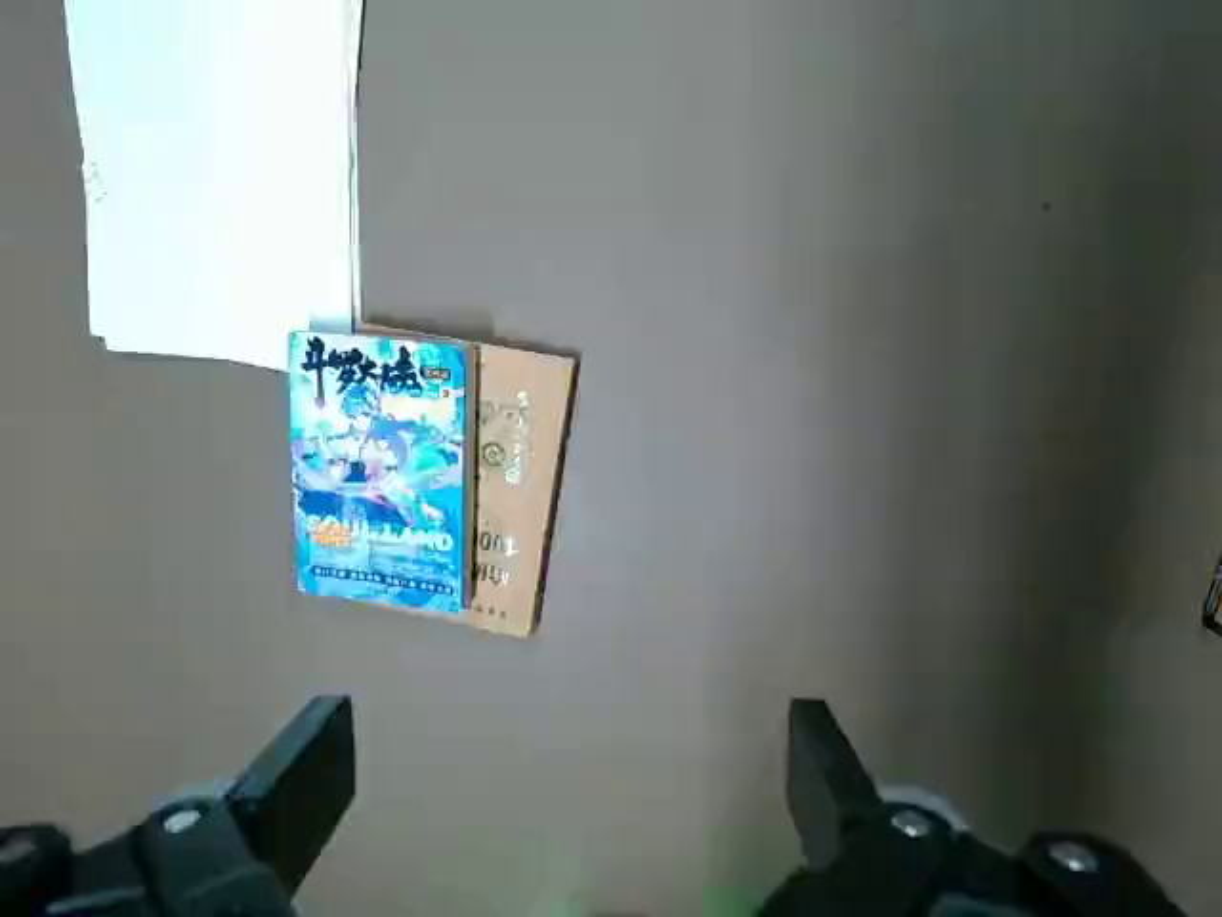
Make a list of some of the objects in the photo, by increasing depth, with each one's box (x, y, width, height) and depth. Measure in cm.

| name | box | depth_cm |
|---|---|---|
| white paper stack | [65, 0, 298, 369] | 55.6 |
| blue comic book | [288, 332, 187, 283] | 55.8 |
| brown book | [460, 344, 115, 294] | 56.5 |

